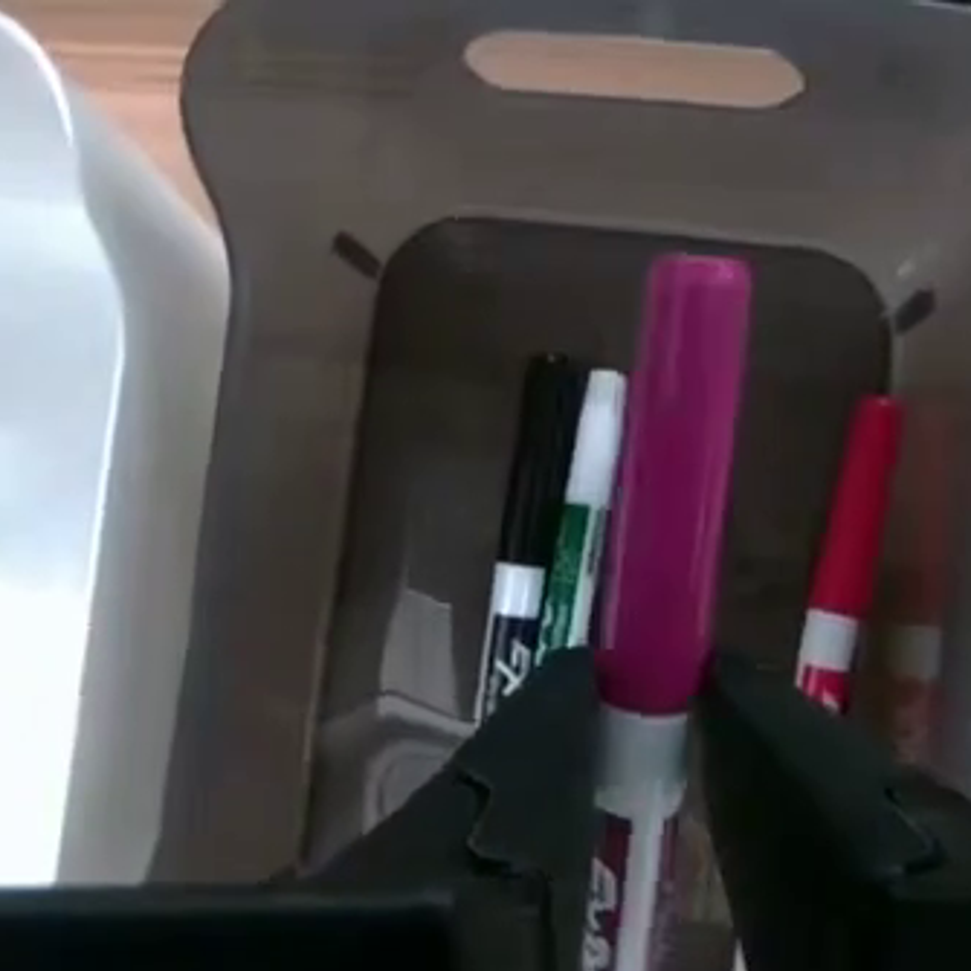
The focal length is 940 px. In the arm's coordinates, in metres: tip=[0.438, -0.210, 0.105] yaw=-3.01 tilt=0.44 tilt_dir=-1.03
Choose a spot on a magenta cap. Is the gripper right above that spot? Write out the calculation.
Magenta cap: at (679, 436)
Spot straight below the gripper: (655, 680)
Gap right in the picture ≈ 0.005 m
Gap up in the picture ≈ 0.027 m
Picture right, in the arm's axes = (cos(yaw), sin(yaw)) = (cos(-3.01), sin(-3.01)) = (-0.991, -0.131)
Picture up, in the arm's axes = (-sin(yaw), cos(yaw)) = (0.131, -0.991)
Move = gap right × picture right + gap up × picture up = 0.005 × (-0.991, -0.131) + 0.027 × (0.131, -0.991) = (-0.001, -0.027) m
Target = tip + move = (0.438, -0.210) + (-0.001, -0.027) = (0.437, -0.237) m
Distance to move = √((-0.001)² + (-0.027)²) = 0.027 m
Lined up (within 0.02 m)? 0.027 ≥ 0.02, so no
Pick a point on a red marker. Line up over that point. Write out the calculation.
Red marker: at (847, 552)
Spot straight below the gripper: (655, 680)
Gap right in the picture ≈ 0.032 m
Gap up in the picture ≈ 0.016 m
Picture right, in the arm's axes = (cos(yaw), sin(yaw)) = (cos(-3.01), sin(-3.01)) = (-0.991, -0.131)
Picture up, in the arm's axes = (-sin(yaw), cos(yaw)) = (0.131, -0.991)
Move = gap right × picture right + gap up × picture up = 0.032 × (-0.991, -0.131) + 0.016 × (0.131, -0.991) = (-0.030, -0.020) m
Target = tip + move = (0.438, -0.210) + (-0.030, -0.020) = (0.408, -0.230) m
Distance to move = √((-0.030)² + (-0.020)²) = 0.036 m
Lined up already (within 0.02 m)? 0.036 ≥ 0.02, so no
